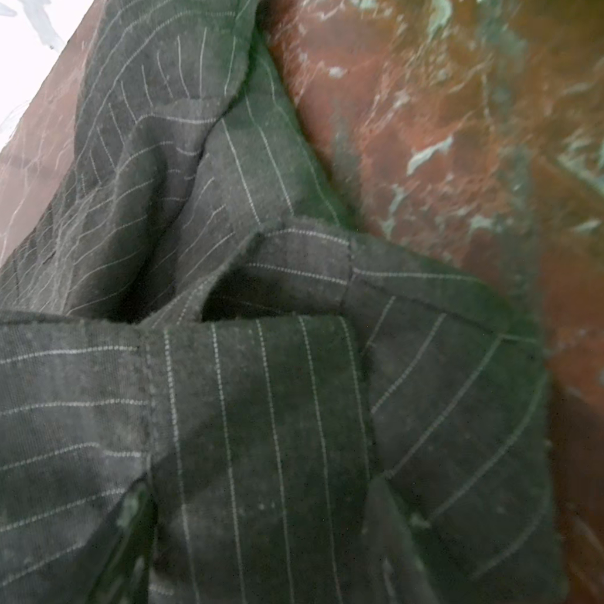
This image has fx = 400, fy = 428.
Along the viewing direction, how far away is the cloth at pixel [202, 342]? Tell me briefly.
About 89 mm from the camera.

Which horizontal and vertical shift centers the end effector on the cloth? Answer in a sentence.
Adjust 11 mm left and 34 mm up.

